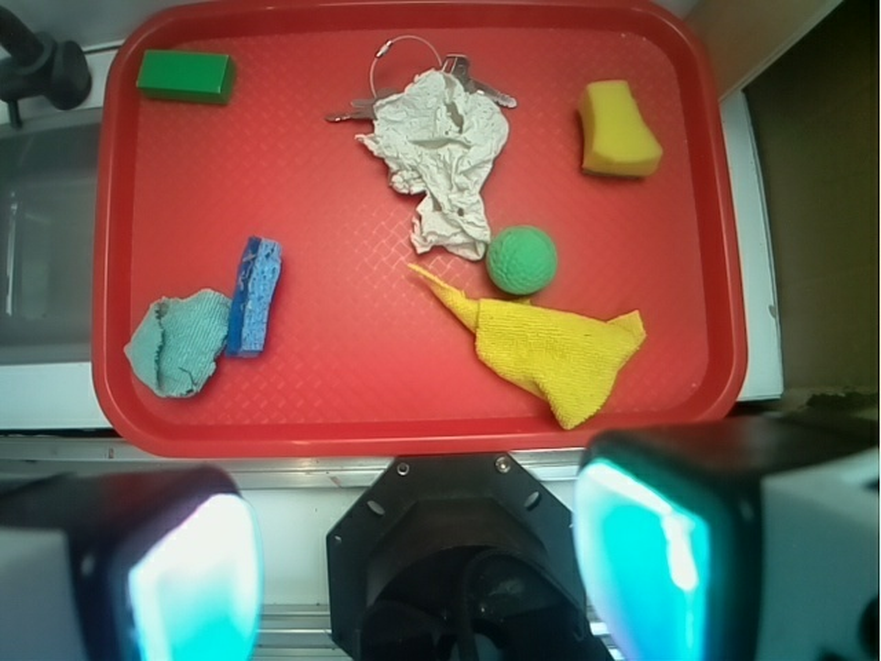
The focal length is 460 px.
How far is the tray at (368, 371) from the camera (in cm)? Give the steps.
Actual size ≈ 39.6 cm
Edge pixels: (97, 228), (734, 228)
Size in pixels = 734 - 97 = 637 px
Distance = focal length × actual size / size in pixels = 460 × 39.6 / 637 = 28.6 cm
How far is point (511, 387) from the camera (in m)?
0.28
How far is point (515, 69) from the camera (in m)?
0.29
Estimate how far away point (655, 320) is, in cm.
28.6
